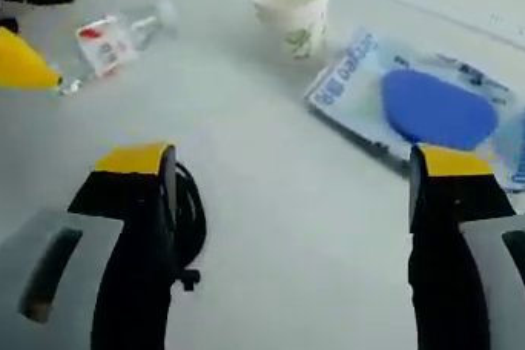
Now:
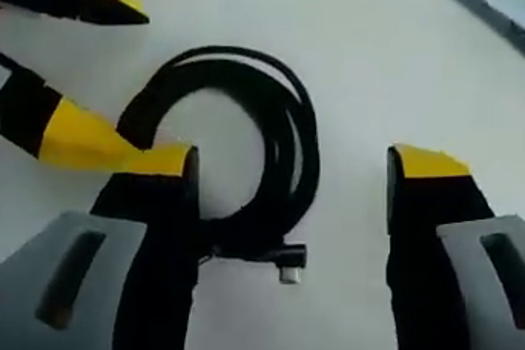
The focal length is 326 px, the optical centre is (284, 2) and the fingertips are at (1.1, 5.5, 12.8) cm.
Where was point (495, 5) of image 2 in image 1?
[336, 117]
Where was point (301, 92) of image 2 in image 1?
[188, 176]
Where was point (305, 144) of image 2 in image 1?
[196, 205]
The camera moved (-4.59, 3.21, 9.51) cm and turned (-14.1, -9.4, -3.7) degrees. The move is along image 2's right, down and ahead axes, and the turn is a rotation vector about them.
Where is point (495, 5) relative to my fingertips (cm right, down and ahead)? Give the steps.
Same point in image 1: (336, 117)
Lens distortion: too large to triangulate
Depth ≈ 16.7 cm
Right of the camera ≈ 12.7 cm
Down from the camera ≈ 0.2 cm
From the fingertips = (right, down, depth) − fingertips = (12.7, 0.2, 16.7) − (1.1, 5.5, 12.8) = (11.6, -5.3, 3.9) cm
Would the fingertips close on that exact spot? no
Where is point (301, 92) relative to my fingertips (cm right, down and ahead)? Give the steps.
Same point in image 1: (188, 176)
Lens distortion: too large to triangulate
Depth ≈ 14.6 cm
Right of the camera ≈ 0.8 cm
Down from the camera ≈ 4.2 cm
From the fingertips = (right, down, depth) − fingertips = (0.8, 4.2, 14.6) − (1.1, 5.5, 12.8) = (-0.3, -1.3, 1.8) cm
Would the fingertips close on that exact spot? no
